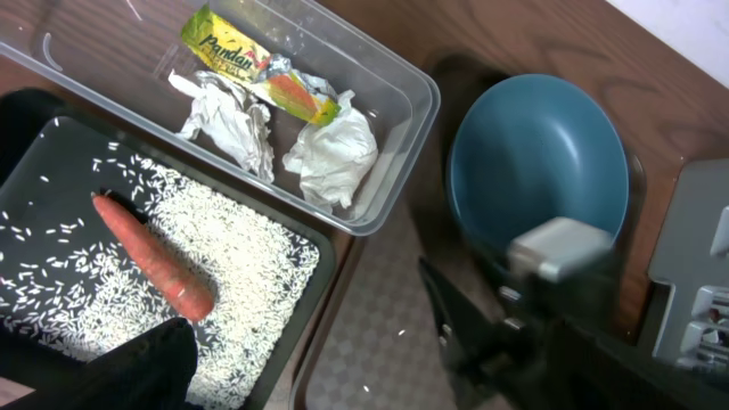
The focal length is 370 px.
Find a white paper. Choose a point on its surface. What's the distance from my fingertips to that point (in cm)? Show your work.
Where the fingertips would meet: at (363, 336), depth ≈ 9.5 cm
White paper: at (229, 114), depth ≈ 29.5 cm
Ahead = object depth - fingertip depth = 29.5 - 9.5 = 20.0 cm
Right of the fingertips ≈ -10.9 cm
Down from the fingertips ≈ -10.6 cm
Distance = √(ahead² + right² + down²) = √(20.0² + (-10.9)² + (-10.6)²) = 25.1 cm
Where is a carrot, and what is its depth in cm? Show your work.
Location: (180, 288)
Edges: (92, 200), (207, 315)
Apparent size = √((207 - 92)² + (315 - 200)²) = 163 px
True size ≈ 12.8 cm
Distance = focal length · true size / apparent size = 370 · 12.8 / 163 = 29.1 cm
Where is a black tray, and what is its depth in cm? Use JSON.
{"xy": [34, 365], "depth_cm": 27.6}
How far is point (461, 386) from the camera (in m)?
0.23
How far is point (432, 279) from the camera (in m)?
0.26
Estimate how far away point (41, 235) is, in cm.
29.0
